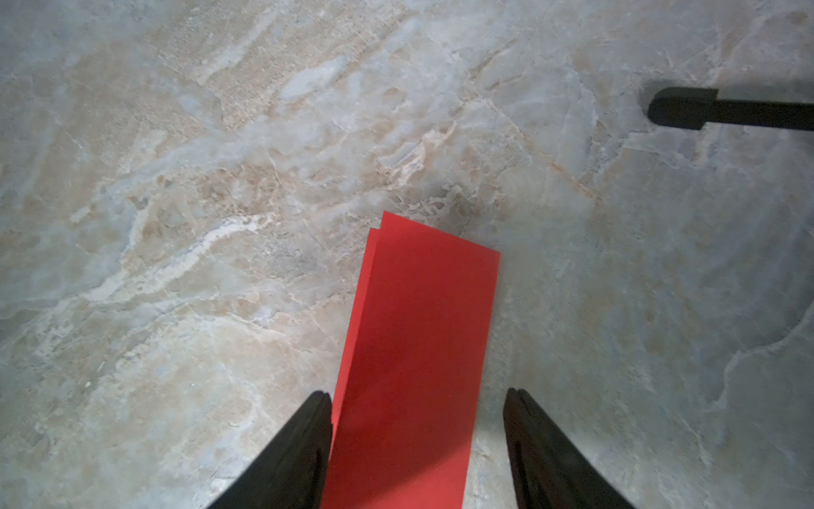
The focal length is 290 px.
1. left/right + up/down from the gripper's centerline to the folded red paper at pixel (414, 353)
left 1 mm and up 9 mm
2. How far does the arm still need to advance before the fingertips are even with the folded red paper at pixel (414, 353)?
16 mm
